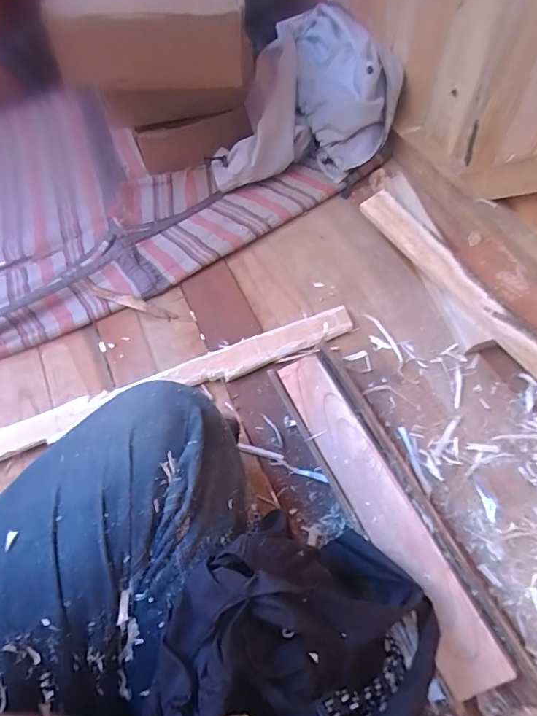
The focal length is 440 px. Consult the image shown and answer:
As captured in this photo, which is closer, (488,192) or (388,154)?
(488,192)

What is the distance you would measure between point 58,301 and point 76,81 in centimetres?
54.1

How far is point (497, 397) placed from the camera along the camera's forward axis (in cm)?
59.8

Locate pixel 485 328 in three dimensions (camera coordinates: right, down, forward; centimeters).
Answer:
(29.6, -4.1, 60.0)

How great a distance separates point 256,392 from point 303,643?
0.333 meters

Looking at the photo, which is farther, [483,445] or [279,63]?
[279,63]

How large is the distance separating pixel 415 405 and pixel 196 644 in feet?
1.347

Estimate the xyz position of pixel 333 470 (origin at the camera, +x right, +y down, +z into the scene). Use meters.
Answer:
(0.077, 0.133, 0.523)

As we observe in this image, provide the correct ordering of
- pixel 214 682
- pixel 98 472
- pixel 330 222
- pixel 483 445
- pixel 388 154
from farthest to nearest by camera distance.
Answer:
pixel 388 154 → pixel 330 222 → pixel 483 445 → pixel 98 472 → pixel 214 682

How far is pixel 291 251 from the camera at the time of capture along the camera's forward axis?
2.445ft

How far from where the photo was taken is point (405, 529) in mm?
471

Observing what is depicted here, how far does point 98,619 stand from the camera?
32.5 cm

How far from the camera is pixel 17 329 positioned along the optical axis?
671 millimetres

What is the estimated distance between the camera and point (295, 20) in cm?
89.4

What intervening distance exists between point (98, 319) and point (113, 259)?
112 millimetres

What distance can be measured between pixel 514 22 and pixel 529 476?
0.641 m

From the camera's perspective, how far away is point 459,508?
1.760 ft

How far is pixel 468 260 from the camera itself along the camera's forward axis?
663 millimetres

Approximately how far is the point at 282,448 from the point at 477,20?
74.8cm

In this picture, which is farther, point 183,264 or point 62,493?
point 183,264

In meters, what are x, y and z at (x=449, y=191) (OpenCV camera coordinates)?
(0.317, -0.293, 0.767)

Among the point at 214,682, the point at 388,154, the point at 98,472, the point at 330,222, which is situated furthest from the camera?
the point at 388,154

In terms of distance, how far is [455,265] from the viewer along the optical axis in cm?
63.2
